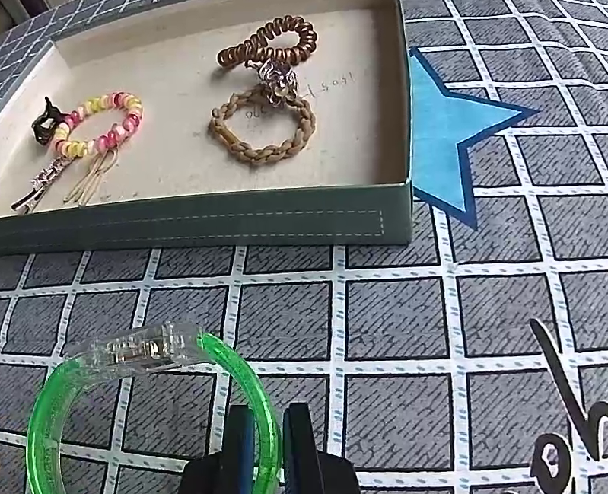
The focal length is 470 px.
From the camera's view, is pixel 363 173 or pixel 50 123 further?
pixel 50 123

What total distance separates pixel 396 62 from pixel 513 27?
0.093 metres

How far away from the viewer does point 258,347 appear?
175 millimetres

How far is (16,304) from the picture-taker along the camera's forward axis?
0.704 ft

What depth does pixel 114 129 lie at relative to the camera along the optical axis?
0.832 feet

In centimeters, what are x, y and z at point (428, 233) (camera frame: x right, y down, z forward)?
(5.1, -0.6, 18.9)

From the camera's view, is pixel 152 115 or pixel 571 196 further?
pixel 152 115

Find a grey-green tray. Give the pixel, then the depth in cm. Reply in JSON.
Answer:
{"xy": [199, 228], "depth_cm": 19.5}

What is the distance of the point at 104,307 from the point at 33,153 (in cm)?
16.9

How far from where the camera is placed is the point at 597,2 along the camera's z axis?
279 millimetres

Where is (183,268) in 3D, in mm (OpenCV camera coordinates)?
(-54, 9, 205)

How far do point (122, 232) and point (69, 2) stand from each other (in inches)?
18.62

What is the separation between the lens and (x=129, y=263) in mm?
213

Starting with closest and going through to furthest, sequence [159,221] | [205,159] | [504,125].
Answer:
[159,221], [504,125], [205,159]

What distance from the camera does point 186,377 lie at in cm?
17.2

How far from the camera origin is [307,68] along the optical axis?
0.870 ft

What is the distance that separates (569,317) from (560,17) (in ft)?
0.771

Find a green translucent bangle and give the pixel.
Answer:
(64, 436)

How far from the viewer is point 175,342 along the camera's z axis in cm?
13.2
